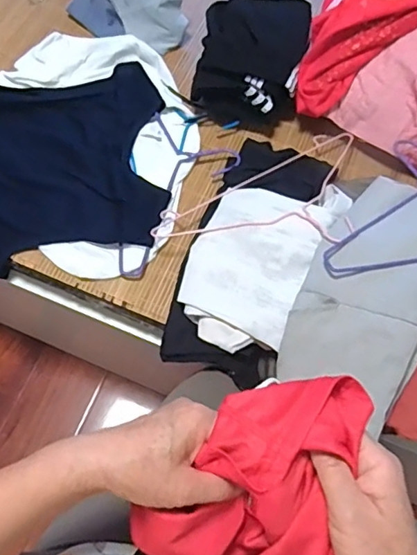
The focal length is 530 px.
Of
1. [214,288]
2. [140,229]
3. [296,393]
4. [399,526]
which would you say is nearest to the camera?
[399,526]

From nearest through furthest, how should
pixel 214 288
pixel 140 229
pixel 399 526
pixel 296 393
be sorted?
pixel 399 526 → pixel 296 393 → pixel 214 288 → pixel 140 229

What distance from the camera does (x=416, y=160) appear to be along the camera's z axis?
33.12 inches

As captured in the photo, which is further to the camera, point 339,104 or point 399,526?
point 339,104

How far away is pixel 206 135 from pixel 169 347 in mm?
379

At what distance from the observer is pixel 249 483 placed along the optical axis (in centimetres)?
37.1

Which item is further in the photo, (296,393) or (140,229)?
(140,229)

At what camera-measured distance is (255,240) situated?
0.73 metres

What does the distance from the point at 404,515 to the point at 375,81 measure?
685mm

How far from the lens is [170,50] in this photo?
0.96 m

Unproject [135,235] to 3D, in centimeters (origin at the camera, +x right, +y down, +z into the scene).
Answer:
(-11.1, -6.5, 78.7)

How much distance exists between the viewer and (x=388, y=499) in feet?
1.14

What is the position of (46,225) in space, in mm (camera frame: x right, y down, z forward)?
(-259, -83, 818)

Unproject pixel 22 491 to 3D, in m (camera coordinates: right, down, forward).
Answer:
(-0.128, 0.146, 0.364)

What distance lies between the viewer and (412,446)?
75.8 centimetres

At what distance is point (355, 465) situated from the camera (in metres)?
0.36

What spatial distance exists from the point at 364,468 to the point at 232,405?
3.71 inches

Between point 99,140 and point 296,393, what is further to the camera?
point 99,140

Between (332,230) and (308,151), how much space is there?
0.646 feet

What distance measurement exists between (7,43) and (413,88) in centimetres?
72.9

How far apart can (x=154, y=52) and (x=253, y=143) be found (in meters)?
0.25

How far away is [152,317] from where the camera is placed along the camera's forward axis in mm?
761

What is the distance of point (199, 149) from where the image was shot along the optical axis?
2.852 ft
